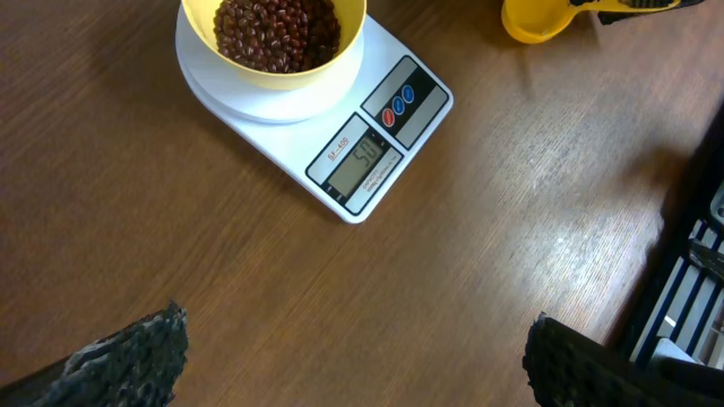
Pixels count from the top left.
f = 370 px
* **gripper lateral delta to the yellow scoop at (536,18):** Right 17 centimetres
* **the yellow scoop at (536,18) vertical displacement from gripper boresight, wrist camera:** Up 8 centimetres
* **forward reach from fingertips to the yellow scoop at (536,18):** 32 centimetres
